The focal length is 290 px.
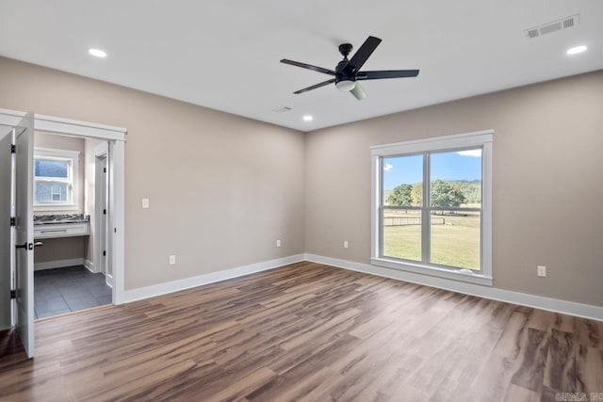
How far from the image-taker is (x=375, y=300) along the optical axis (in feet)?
12.7

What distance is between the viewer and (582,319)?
128 inches

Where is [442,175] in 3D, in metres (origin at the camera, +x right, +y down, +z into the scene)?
(2.23, -0.40, 4.53)

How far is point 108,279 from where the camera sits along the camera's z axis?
457cm

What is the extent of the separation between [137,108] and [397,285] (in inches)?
180

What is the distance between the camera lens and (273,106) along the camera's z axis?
15.0 ft

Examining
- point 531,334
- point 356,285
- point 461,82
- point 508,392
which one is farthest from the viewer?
point 356,285

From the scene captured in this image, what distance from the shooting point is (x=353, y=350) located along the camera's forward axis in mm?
2613

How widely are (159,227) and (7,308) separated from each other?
1.69 meters

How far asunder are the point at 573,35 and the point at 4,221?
5.70 meters

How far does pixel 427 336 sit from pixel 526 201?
228 cm

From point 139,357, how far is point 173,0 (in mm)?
2911

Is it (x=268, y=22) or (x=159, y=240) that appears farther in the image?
(x=159, y=240)

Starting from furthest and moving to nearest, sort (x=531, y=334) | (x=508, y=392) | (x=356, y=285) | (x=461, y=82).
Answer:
(x=356, y=285) > (x=461, y=82) > (x=531, y=334) > (x=508, y=392)

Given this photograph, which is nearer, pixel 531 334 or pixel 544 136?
pixel 531 334

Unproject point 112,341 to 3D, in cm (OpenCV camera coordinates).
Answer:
(-183, 136, 277)

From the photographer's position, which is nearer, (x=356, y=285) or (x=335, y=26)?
(x=335, y=26)

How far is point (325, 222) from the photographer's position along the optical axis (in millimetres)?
5961

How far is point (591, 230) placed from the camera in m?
3.31

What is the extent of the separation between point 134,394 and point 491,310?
384 cm

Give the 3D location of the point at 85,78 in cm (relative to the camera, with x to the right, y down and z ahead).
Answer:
(-259, -147, 343)

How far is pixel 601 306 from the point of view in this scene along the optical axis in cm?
324

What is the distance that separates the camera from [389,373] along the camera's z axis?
228 centimetres
